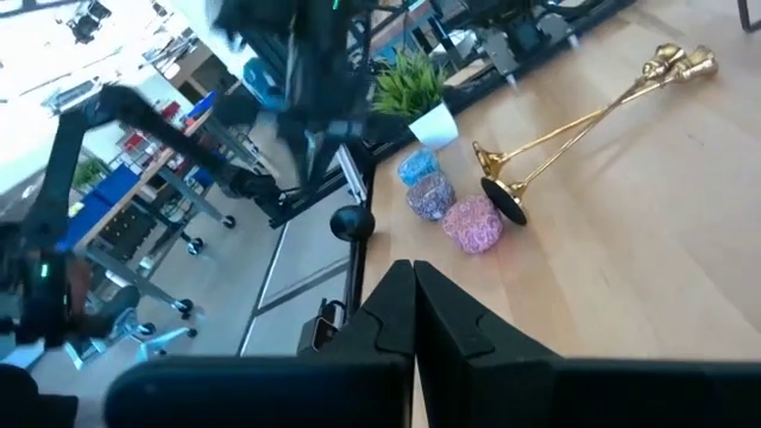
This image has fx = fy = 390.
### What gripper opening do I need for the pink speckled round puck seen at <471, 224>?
approximately 6.1 cm

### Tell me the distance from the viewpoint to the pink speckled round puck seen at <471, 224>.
approximately 40.8 cm

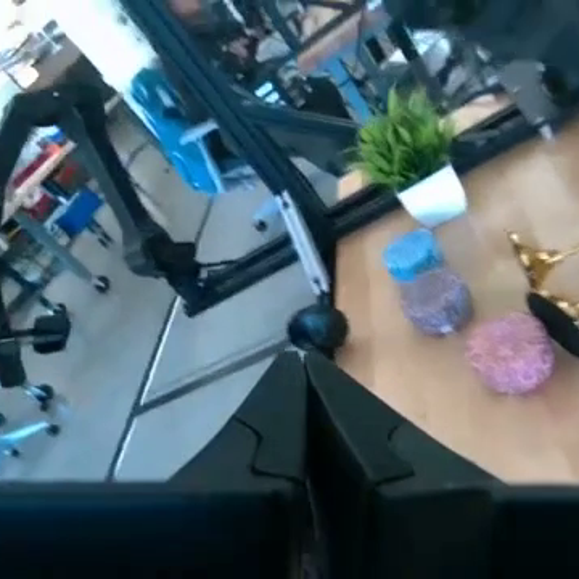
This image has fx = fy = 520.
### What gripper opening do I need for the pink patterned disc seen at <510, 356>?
approximately 5.7 cm

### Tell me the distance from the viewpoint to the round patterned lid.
approximately 56.0 cm

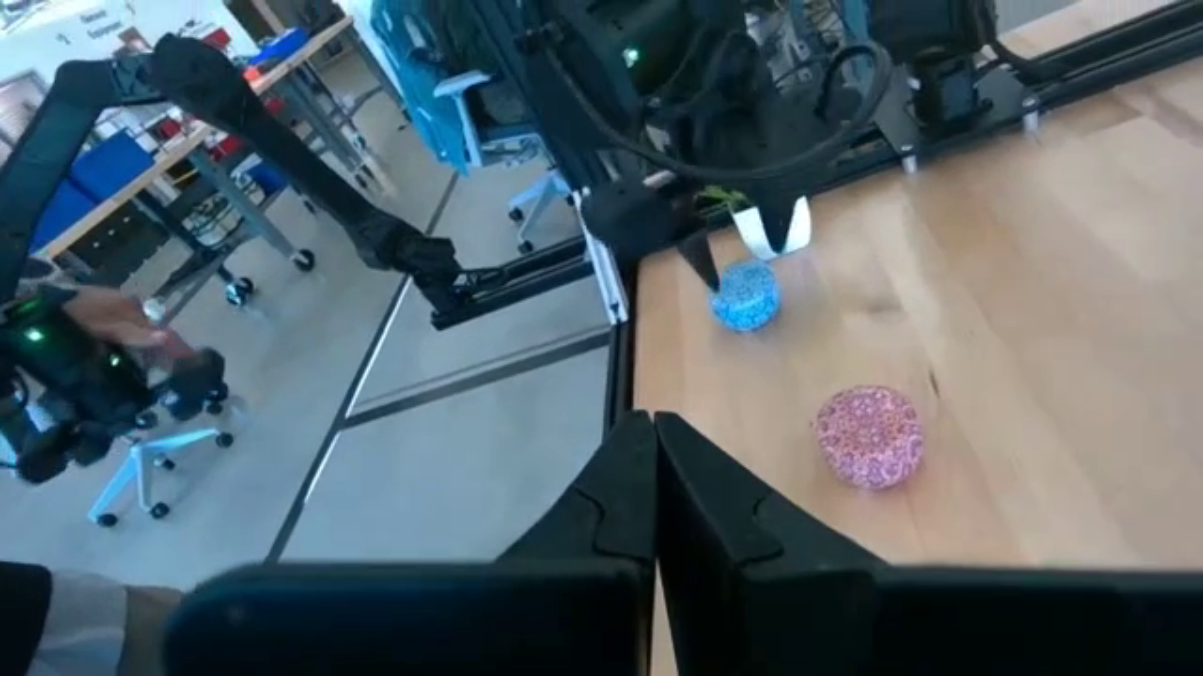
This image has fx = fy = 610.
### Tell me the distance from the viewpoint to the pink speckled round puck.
approximately 38.4 cm

